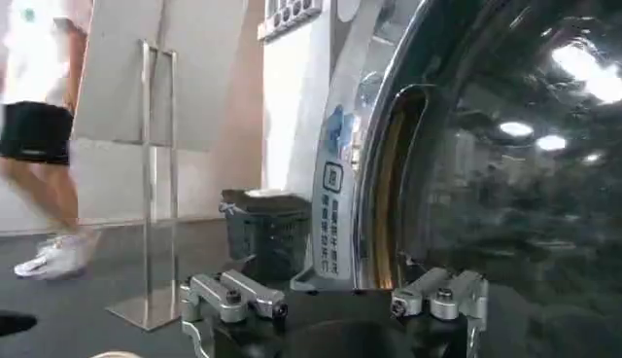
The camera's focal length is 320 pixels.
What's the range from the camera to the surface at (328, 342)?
4.3 inches
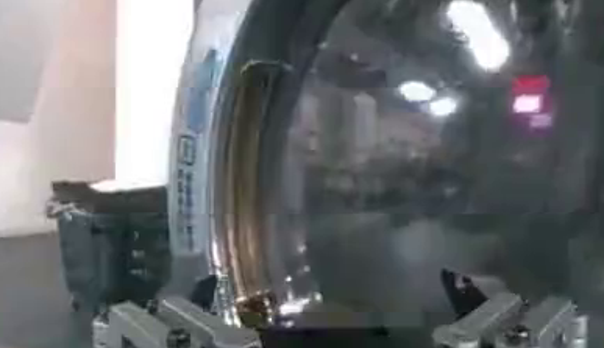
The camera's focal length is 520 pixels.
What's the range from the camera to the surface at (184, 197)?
15.6 inches
